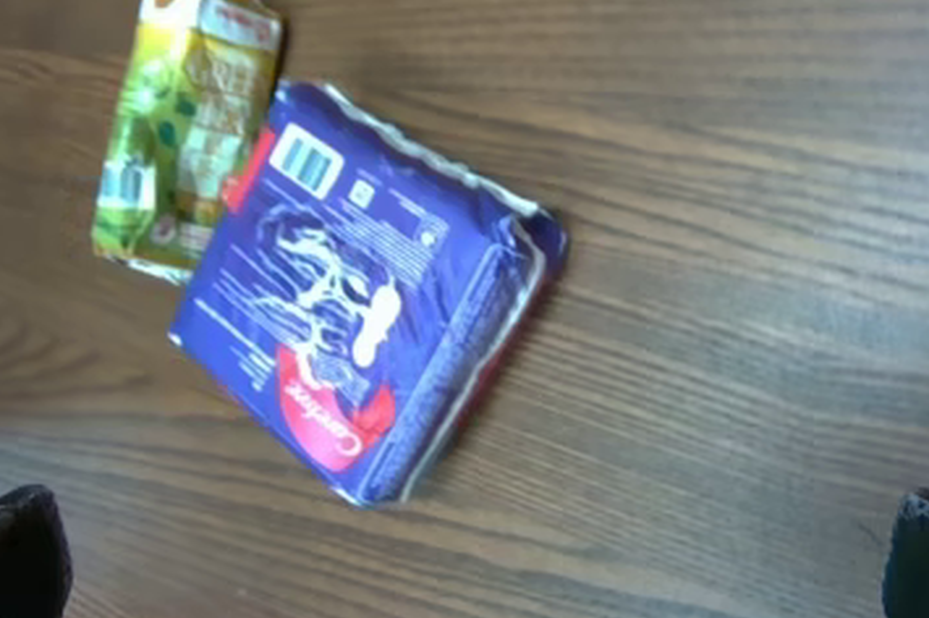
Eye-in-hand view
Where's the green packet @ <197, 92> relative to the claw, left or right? left
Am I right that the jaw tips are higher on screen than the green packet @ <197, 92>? No.
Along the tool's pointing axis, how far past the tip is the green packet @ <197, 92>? Approx. 30.6cm.
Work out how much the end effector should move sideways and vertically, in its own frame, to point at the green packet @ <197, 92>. Left 12.8cm; down 3.6cm.
